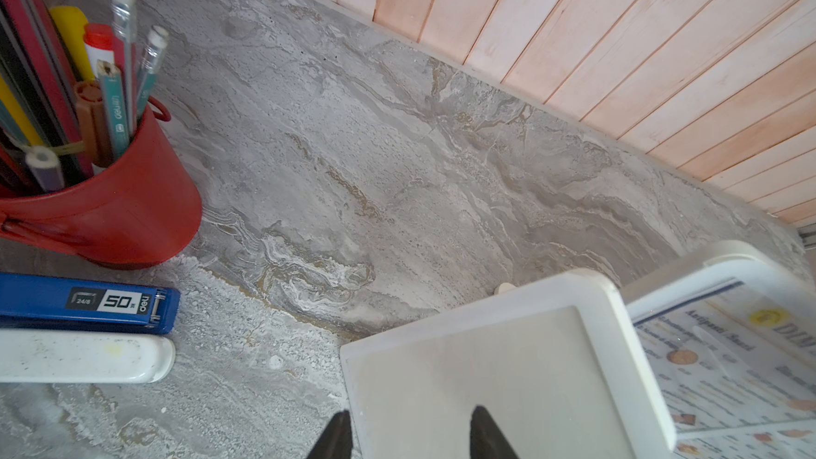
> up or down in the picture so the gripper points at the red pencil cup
Up
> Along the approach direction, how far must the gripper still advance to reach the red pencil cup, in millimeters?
107 millimetres
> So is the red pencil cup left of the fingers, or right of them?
Left
